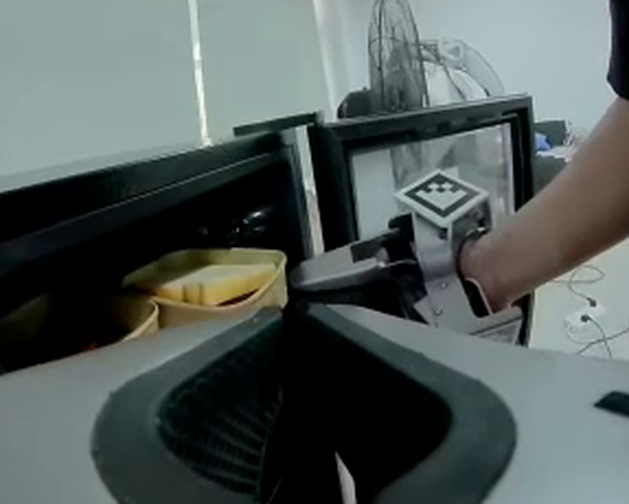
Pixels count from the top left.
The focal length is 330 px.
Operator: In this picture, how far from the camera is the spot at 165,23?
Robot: ~90.5 cm
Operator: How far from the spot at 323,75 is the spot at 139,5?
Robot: ~190.9 cm
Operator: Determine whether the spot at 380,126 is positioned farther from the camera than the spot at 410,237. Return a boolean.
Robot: True
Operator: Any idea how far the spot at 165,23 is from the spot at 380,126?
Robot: ~105.6 cm
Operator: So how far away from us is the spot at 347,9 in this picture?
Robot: ~251.2 cm
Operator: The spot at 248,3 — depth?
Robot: ~136.0 cm
